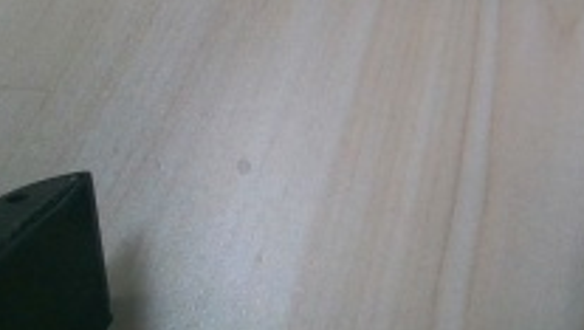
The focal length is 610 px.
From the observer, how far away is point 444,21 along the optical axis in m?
0.12

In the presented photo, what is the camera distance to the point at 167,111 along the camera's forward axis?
0.12 meters

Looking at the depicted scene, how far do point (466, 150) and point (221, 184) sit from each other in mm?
44

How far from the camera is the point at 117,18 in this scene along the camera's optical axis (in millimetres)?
125

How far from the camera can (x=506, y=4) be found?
12.2cm

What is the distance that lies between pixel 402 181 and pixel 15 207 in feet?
0.20

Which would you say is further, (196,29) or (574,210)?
(196,29)

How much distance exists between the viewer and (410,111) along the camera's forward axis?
0.367 ft

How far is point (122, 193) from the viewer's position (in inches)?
4.24

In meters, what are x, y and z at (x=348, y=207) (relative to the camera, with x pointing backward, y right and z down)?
(-0.104, 0.010, 0.007)

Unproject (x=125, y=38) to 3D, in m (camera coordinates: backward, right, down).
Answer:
(-0.123, -0.032, -0.025)

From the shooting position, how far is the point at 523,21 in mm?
120

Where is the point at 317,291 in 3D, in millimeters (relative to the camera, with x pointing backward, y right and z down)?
(-98, 4, 20)

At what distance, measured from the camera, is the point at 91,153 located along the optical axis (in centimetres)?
11.1

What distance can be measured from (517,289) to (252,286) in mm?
42

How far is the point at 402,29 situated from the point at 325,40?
0.01 metres

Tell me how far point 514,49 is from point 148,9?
7.4 centimetres

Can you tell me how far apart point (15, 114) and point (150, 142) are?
26 mm

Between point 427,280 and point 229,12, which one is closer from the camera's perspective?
point 427,280

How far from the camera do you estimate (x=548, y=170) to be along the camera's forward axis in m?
0.10
